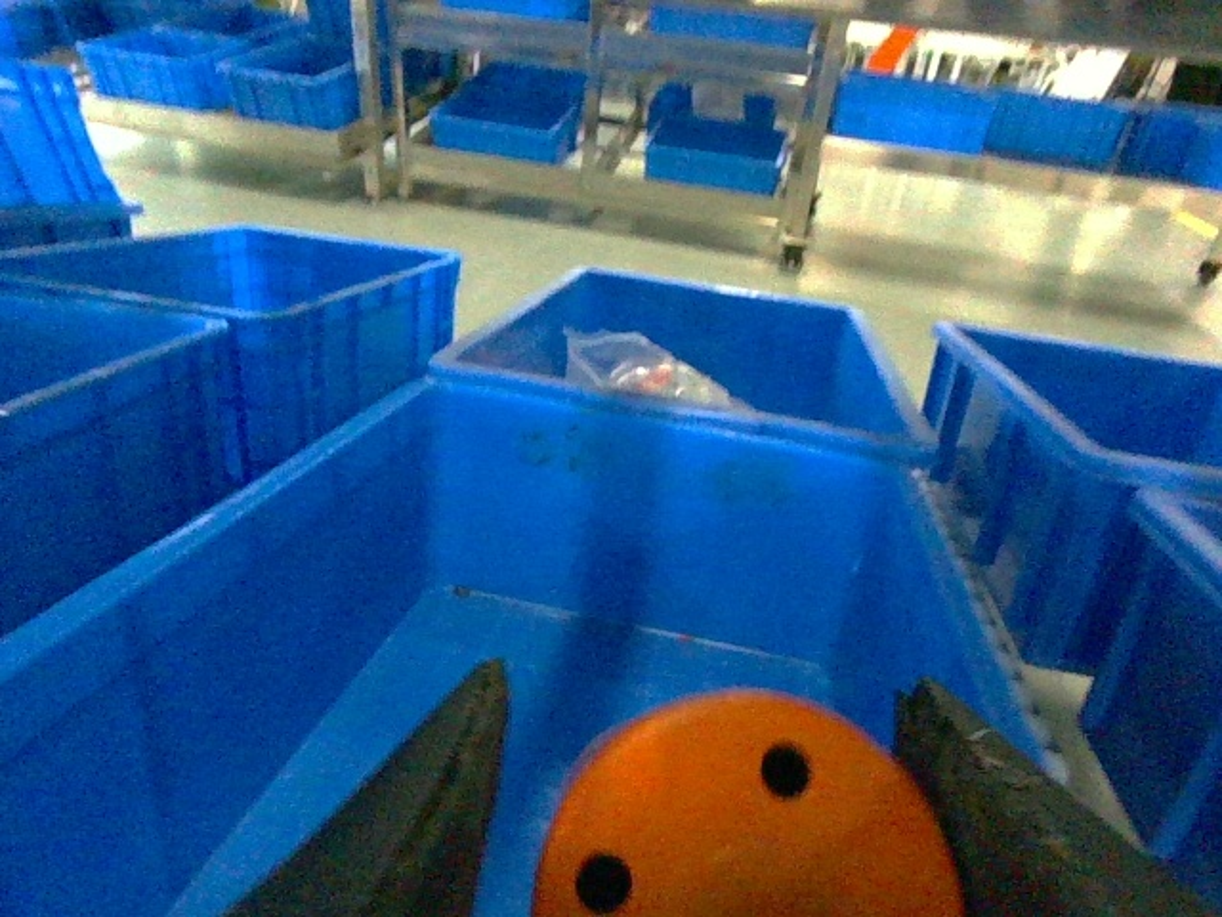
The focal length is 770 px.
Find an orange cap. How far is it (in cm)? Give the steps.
Position in the image: (745, 812)
Opposite edges: (560, 803), (927, 803)
Span in pixels = 927 - 560 = 367 px
Physical span ~ 3.9 cm
Depth = focal length * physical span / span in pixels = 770 * 3.9 / 367 = 8.2 cm
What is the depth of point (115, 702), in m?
0.27
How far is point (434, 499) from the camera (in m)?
0.54
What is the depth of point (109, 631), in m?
0.27
